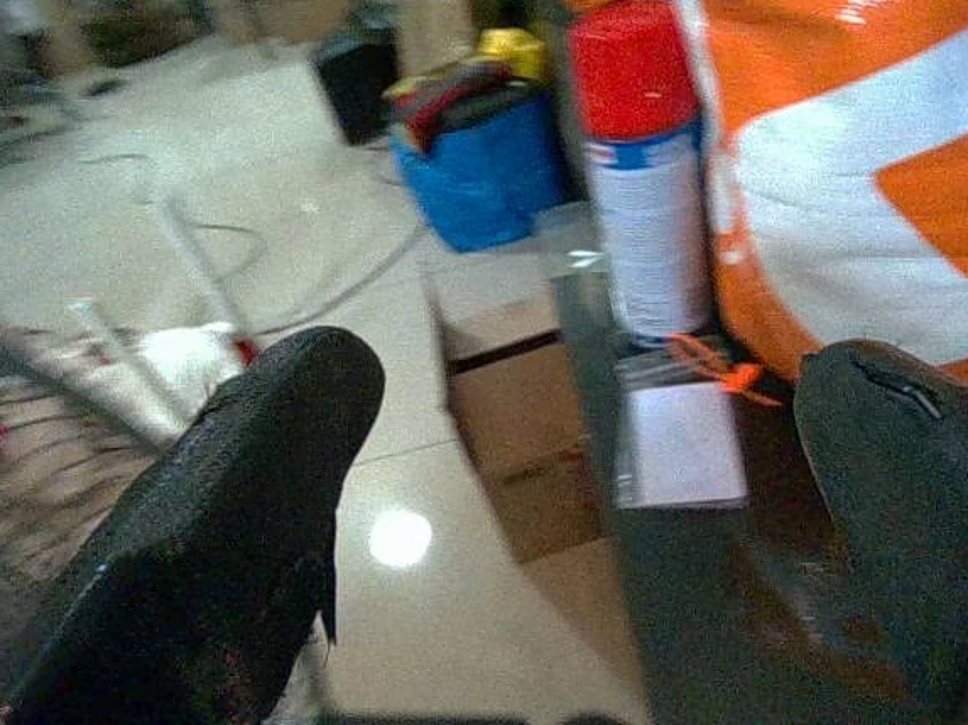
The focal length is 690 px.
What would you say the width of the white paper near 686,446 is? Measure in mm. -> 56 mm.
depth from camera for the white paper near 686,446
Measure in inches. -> 15.2 in.
